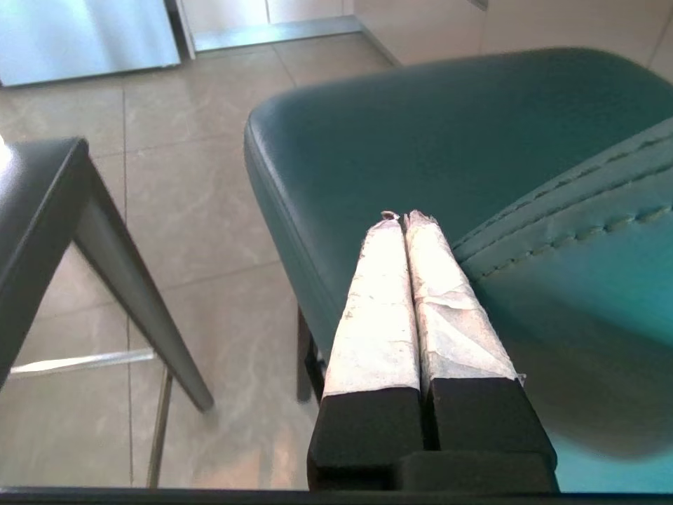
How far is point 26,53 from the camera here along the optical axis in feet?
5.292

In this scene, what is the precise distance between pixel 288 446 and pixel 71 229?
0.563 meters

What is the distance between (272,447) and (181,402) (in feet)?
0.636

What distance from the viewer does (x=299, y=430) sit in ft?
2.678

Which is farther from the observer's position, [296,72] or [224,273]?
[296,72]

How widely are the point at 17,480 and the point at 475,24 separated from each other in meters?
1.217

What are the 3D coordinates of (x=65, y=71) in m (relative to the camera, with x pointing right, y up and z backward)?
(-0.968, 0.650, -1.686)

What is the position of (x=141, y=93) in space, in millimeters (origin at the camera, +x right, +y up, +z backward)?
(-681, 559, -1642)

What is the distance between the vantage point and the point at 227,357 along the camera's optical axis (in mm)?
916

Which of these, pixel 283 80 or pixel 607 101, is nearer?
pixel 607 101

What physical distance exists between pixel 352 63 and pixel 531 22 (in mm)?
1051

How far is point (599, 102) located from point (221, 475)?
0.759 meters

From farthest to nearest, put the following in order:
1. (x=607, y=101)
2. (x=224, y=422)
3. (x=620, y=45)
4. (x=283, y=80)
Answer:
1. (x=283, y=80)
2. (x=224, y=422)
3. (x=620, y=45)
4. (x=607, y=101)

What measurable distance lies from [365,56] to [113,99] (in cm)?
89.1

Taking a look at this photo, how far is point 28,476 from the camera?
2.496 feet

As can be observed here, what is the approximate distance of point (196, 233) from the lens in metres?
1.158

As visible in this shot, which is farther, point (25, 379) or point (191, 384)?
point (25, 379)

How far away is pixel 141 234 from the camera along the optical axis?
1.156m

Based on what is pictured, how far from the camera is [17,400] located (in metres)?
0.848

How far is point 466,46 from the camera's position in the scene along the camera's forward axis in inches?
40.35

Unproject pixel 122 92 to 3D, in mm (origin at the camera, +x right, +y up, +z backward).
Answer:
(-750, 561, -1644)

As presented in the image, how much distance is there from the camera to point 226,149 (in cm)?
141.5

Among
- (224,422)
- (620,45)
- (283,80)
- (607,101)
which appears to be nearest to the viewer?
(607,101)
